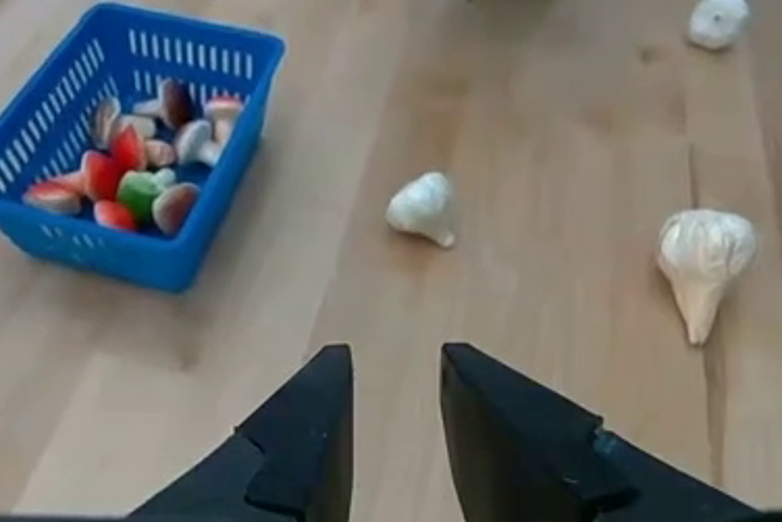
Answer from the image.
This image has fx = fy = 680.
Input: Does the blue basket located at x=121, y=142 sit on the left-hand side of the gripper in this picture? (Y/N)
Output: Y
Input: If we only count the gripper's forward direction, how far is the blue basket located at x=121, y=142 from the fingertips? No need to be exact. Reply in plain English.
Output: In the pointing direction, the distance still to close between the jaws and the blue basket located at x=121, y=142 is 26 centimeters.
